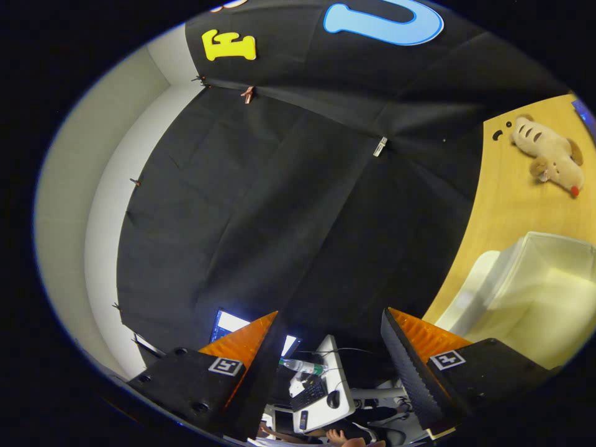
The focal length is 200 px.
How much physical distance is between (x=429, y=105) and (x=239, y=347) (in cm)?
92.4

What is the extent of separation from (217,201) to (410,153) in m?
0.94

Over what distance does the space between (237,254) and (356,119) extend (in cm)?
89.8

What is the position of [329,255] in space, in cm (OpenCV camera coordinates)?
(13.0, 15.4, 83.9)

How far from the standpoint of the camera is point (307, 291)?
2.750 feet

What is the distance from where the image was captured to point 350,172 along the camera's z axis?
86.0 centimetres

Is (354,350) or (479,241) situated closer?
(479,241)

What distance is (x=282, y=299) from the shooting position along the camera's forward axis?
0.84 metres

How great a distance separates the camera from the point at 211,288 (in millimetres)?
856

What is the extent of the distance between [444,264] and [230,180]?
1.11m

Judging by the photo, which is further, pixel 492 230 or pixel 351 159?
pixel 351 159

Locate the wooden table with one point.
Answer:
[513,204]

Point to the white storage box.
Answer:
[545, 292]

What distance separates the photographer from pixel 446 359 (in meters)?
0.05

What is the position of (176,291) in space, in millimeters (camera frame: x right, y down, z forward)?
(-647, 380, 859)

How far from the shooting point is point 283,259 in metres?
0.85

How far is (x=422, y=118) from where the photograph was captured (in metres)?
0.62

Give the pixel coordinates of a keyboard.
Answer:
(310, 395)

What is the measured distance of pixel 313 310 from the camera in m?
0.83

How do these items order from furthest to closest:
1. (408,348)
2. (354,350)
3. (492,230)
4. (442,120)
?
(354,350), (442,120), (492,230), (408,348)

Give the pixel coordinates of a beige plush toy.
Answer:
[551, 155]
